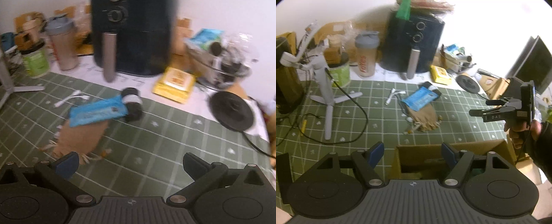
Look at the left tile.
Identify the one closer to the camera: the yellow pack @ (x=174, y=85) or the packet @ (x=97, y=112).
The packet, it seems.

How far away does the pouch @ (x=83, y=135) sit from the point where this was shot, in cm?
30.3 centimeters, roughly.

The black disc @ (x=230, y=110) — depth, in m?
The camera is 0.378 meters from the black disc @ (x=230, y=110).

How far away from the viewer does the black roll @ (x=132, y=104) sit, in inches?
Close to 13.9 inches.

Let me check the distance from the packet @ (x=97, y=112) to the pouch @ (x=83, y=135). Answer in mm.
~62 millimeters

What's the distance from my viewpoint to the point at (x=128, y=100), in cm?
36.0 centimeters or so.

